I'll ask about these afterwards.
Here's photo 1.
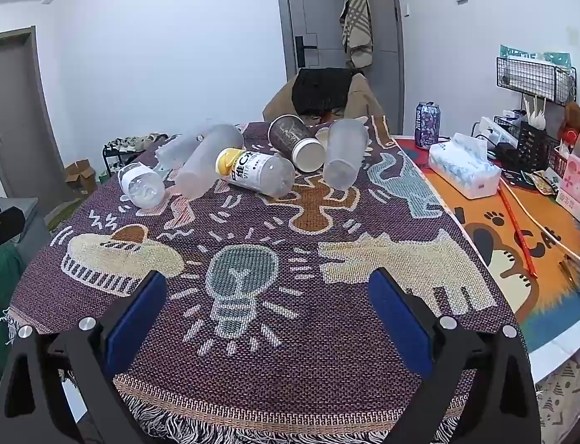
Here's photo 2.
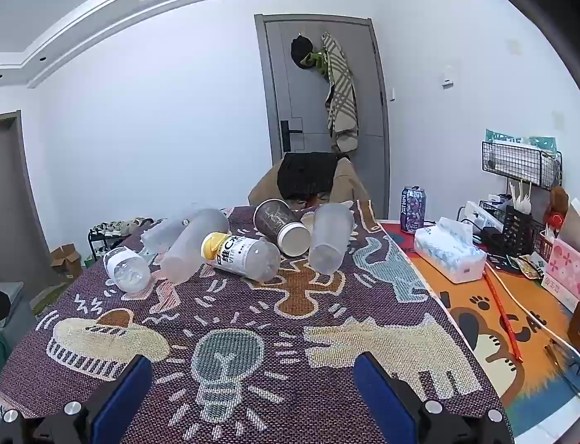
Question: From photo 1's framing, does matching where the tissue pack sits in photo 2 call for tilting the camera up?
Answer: yes

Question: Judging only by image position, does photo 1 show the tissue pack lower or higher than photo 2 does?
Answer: higher

